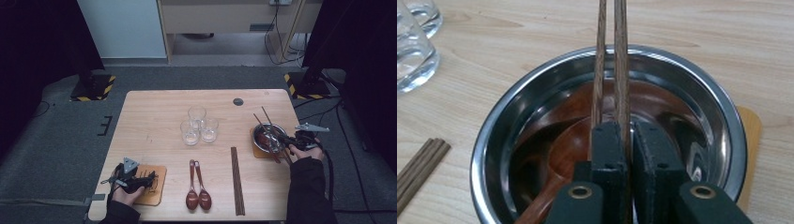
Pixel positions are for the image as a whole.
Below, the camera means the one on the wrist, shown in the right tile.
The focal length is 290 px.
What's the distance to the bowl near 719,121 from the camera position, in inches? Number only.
5.7
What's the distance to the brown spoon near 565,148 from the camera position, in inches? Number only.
7.0
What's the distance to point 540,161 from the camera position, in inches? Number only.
6.9
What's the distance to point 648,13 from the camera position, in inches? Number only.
11.2
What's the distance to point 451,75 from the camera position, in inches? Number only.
10.9
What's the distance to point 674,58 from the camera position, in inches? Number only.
6.7
